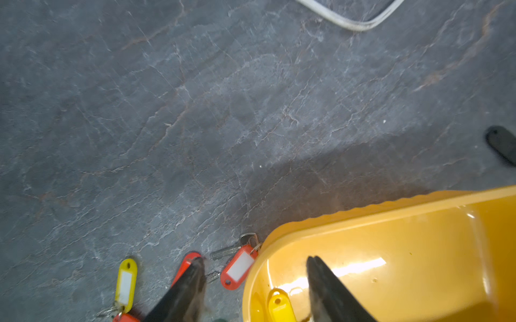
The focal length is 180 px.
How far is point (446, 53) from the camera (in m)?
0.19
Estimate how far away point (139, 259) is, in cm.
19.0
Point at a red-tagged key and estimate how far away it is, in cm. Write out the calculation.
Location: (233, 275)
Opposite edges: (224, 287), (253, 250)
Apparent size = √((253 − 224)² + (287 − 250)²) = 47 px
Real size ≈ 4.7 cm
Distance = focal length × real size ÷ apparent size = 180 × 4.7 ÷ 47 = 18.0 cm
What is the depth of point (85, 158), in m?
0.19
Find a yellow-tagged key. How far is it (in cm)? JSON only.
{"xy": [124, 295], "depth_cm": 18.2}
